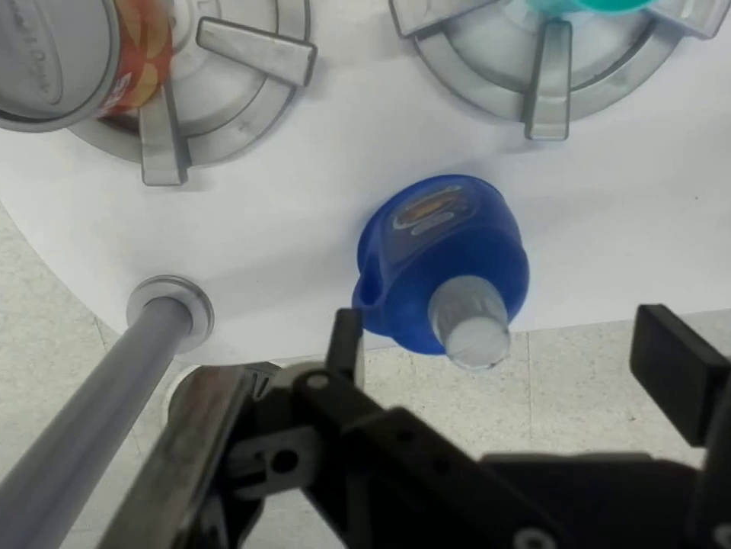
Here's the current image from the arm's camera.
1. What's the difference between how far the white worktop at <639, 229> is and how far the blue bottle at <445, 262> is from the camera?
0.077 metres.
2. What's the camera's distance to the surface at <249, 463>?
0.111 metres.
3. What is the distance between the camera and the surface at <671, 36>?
0.238 metres.
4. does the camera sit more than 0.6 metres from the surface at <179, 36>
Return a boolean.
False
